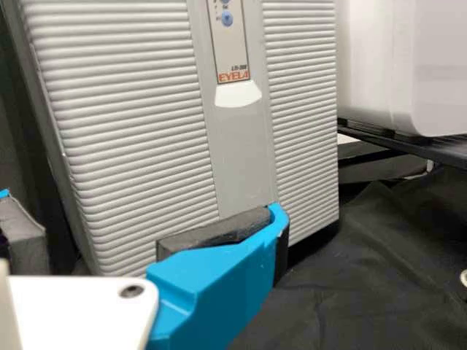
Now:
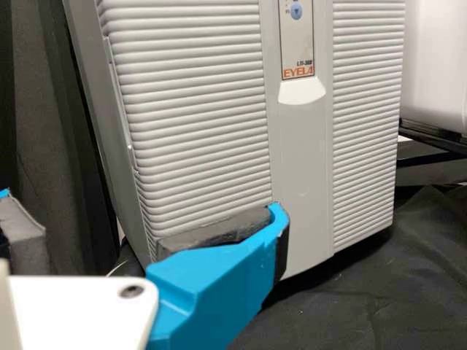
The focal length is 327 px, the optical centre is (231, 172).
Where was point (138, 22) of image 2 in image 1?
[63, 29]
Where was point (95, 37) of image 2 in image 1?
[26, 46]
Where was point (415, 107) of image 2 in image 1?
[352, 107]
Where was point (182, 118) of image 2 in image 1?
[116, 123]
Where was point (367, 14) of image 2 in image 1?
[297, 20]
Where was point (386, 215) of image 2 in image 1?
[332, 210]
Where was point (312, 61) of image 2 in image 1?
[247, 66]
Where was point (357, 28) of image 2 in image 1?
[289, 34]
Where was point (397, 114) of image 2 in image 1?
[334, 115]
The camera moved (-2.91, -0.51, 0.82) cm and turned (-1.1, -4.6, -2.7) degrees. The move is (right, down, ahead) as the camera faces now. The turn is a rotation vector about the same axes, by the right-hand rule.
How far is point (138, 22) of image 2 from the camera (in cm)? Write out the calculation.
In image 1: (63, 29)
Lens distortion: small
Without the rotation = (63, 29) rotated by (1.1, 4.6, 2.7) degrees = (100, 20)
Disparity in x = 100 − 138 = -38 px
Pixels from centre = 100 − 231 = -131 px
Depth = (focal length × move right − pixels from centre × move ahead) ÷ disparity = (327 × (-2.91) − (-131) × 0.82) ÷ (-38) = (-951.57 − (-107.42)) ÷ (-38) = -844.15 ÷ (-38) = 22.2 cm
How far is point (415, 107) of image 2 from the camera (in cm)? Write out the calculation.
In image 1: (352, 107)
Lens distortion: small
Without the rotation = (352, 107) rotated by (1.1, 4.6, 2.7) degrees = (387, 105)
Disparity in x = 387 − 415 = -28 px
Pixels from centre = 387 − 231 = 156 px
Depth = (focal length × move right − pixels from centre × move ahead) ÷ disparity = (327 × (-2.91) − 156 × 0.82) ÷ (-28) = (-951.57 − 127.92) ÷ (-28) = -1079.49 ÷ (-28) = 38.6 cm
